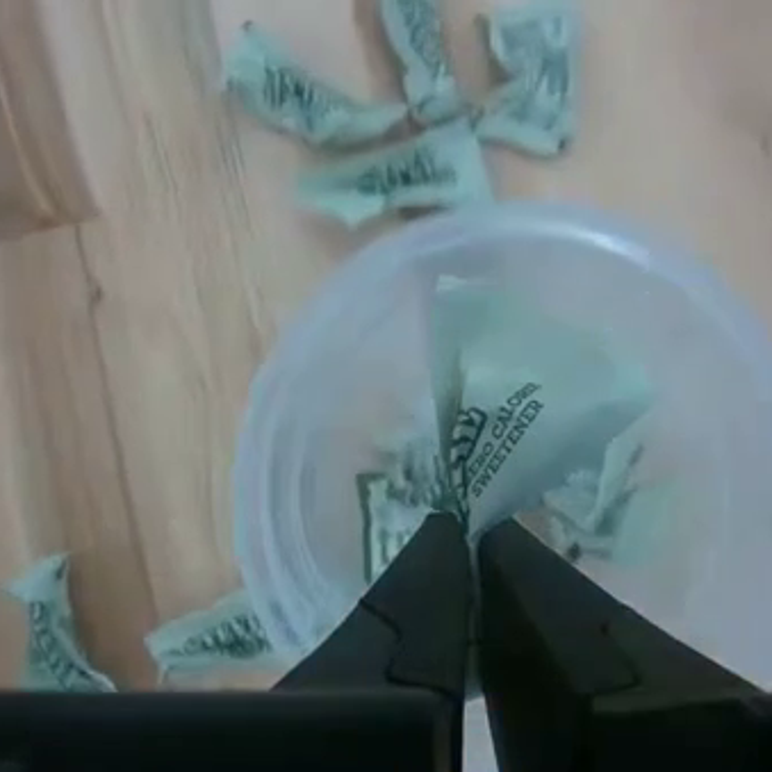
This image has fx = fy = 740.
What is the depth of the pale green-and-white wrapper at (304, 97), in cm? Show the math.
Real size ≈ 5.2 cm
Endpoints: (229, 57), (379, 138)
Size in the image = sqrt((379 - 229)^2 + (138 - 57)^2) = 170 px
Distance = focal length * real size / size in the image = 740 * 5.2 / 170 = 22.6 cm
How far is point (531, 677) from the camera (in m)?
0.07
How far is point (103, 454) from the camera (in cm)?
21.9
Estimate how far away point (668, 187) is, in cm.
22.2
